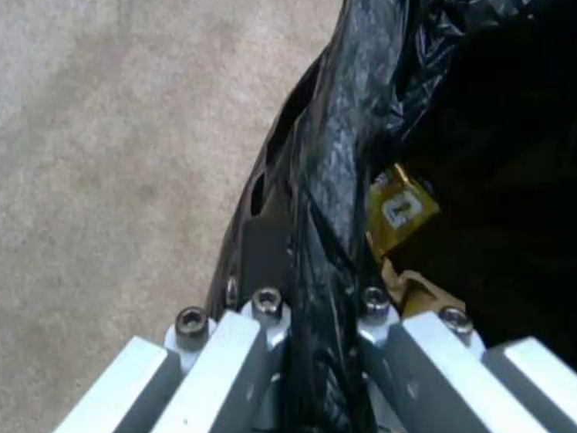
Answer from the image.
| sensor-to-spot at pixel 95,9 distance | 53.3 cm |
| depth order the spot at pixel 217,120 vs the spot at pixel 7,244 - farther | The spot at pixel 217,120 |
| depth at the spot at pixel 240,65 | 60.6 cm |
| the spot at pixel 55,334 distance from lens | 35.0 cm |
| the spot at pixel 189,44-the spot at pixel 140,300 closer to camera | The spot at pixel 140,300 |
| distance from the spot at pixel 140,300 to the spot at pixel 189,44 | 32.7 cm |
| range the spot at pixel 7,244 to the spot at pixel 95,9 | 30.3 cm |
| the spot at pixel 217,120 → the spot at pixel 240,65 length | 10.6 cm |
